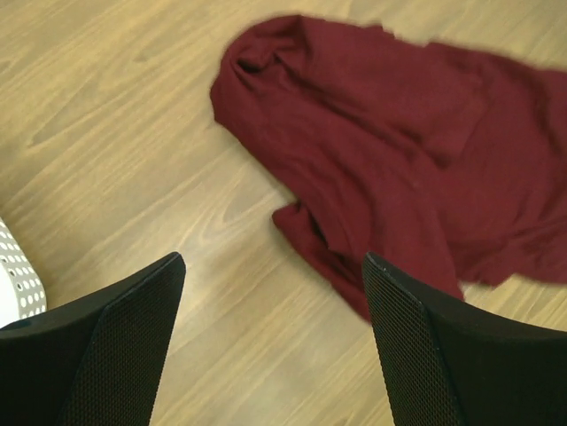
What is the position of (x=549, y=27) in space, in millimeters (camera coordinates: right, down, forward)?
(311, -223, 405)

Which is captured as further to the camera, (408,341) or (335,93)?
(335,93)

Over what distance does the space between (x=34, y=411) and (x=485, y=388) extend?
0.084 meters

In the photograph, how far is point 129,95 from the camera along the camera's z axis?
325 mm

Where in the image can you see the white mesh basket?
(13,276)

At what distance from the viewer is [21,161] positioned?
12.02 inches

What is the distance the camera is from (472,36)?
0.388 meters

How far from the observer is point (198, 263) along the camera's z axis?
319 millimetres

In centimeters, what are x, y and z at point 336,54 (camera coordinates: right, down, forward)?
(5.0, -16.3, 34.5)

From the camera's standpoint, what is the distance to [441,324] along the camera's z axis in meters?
0.076

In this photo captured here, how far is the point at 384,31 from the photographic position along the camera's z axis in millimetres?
366

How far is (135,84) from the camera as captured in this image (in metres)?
0.327

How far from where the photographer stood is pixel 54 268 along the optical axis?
30.1 centimetres

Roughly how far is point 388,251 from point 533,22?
346 millimetres

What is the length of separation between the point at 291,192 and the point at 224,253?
8.7cm

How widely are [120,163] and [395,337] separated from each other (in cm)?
29.4

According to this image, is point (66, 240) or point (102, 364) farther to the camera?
point (66, 240)
